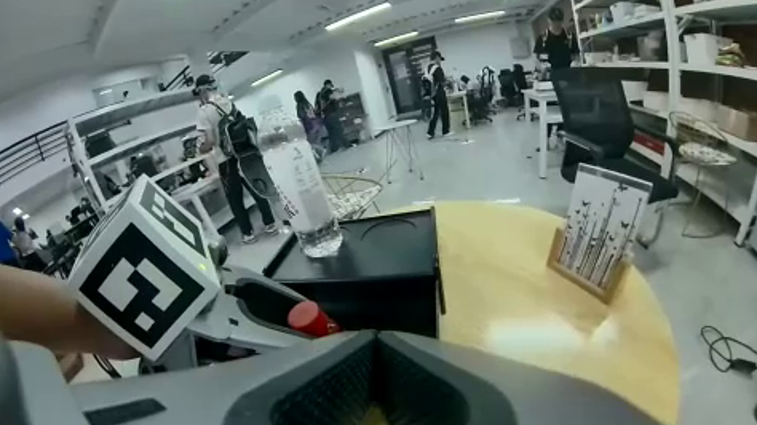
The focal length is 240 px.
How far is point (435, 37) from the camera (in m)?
4.82
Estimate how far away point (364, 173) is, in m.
3.55
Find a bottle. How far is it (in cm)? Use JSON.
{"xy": [289, 158], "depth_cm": 27.9}
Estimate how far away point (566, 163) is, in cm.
113.4
